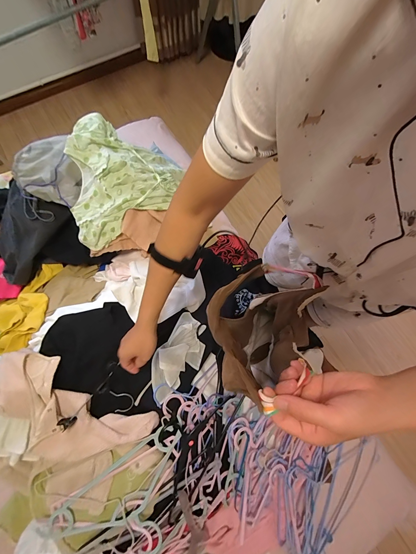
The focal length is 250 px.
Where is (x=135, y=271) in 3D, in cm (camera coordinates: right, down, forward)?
(-21.3, -1.7, 72.9)

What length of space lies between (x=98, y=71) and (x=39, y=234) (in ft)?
5.904

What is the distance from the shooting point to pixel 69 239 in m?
0.797

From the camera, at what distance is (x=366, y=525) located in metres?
0.754

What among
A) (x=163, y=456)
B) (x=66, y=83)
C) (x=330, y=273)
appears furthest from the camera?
(x=66, y=83)

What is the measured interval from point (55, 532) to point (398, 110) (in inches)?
38.81

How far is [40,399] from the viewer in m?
0.601

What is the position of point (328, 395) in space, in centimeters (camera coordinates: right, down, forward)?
(14.7, 14.4, 30.1)

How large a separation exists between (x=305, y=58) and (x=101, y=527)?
3.006 feet

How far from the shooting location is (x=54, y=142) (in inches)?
29.61

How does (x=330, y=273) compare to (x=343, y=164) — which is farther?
(x=330, y=273)

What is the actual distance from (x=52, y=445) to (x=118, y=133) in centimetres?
120.3

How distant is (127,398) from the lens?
0.651m

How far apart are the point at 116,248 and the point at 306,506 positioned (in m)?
0.949

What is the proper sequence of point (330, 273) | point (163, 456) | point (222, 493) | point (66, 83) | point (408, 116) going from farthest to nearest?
point (66, 83)
point (222, 493)
point (163, 456)
point (330, 273)
point (408, 116)

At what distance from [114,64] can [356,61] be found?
7.794ft

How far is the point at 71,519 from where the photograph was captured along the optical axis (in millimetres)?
590

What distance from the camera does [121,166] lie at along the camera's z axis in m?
0.703

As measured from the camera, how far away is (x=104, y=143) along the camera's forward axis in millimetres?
720

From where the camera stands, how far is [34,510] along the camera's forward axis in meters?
0.608

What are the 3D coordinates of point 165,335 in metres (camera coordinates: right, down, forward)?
(-0.118, 0.163, 0.683)

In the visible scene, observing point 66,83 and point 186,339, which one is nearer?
point 186,339

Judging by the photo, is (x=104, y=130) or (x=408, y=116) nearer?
(x=408, y=116)
